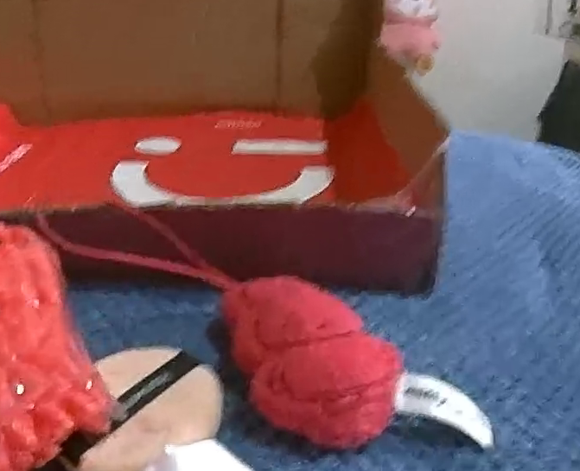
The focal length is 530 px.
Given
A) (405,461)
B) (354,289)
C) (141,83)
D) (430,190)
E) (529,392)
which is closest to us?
(405,461)

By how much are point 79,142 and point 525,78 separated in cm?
121.8

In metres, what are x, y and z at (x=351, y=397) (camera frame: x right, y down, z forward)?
(0.017, 0.043, 0.138)

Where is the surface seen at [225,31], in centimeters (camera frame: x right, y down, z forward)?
(-5.3, -16.8, 40.9)

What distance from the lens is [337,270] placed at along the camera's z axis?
0.691ft

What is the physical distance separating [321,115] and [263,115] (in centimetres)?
4.8

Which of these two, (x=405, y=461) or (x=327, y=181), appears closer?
(x=405, y=461)

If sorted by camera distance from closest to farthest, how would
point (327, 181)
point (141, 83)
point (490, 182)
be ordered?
point (327, 181) < point (490, 182) < point (141, 83)

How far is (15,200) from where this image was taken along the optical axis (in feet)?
0.95

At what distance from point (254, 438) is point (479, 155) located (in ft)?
1.08

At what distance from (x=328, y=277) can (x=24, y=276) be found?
0.13 meters

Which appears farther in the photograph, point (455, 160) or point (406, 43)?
point (406, 43)

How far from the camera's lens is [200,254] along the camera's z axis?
0.670 feet

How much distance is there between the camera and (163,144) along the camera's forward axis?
0.38 meters

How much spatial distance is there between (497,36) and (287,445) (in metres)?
1.34

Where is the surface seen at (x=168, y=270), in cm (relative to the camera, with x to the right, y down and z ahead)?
(-4.9, 1.3, 21.2)

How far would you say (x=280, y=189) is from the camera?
30.6 centimetres

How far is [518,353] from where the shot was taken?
18.6cm

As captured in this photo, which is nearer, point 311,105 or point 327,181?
point 327,181

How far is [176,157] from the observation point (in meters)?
0.35

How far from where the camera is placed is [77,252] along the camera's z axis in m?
0.20

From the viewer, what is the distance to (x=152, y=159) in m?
0.35

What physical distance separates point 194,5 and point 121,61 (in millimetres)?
77
